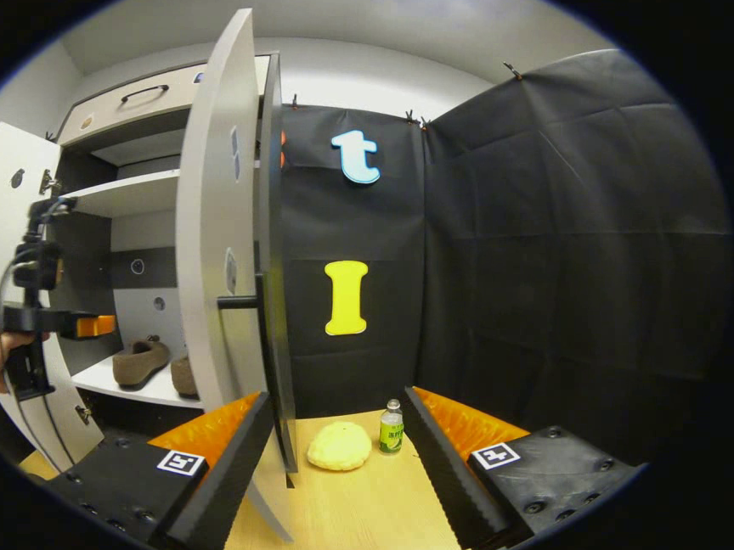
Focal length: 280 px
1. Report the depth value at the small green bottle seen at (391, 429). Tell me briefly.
Approximately 620 mm.
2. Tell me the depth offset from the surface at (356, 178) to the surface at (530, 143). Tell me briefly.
Close to -395 mm.
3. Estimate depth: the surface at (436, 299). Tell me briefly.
Maybe 1073 mm.
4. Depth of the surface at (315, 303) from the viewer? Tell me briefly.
That's 994 mm.
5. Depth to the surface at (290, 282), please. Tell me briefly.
The camera is 957 mm from the surface at (290, 282).
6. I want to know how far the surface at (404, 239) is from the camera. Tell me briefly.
Around 1092 mm.
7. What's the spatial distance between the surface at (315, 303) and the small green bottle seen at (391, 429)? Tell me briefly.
My estimate is 578 mm.
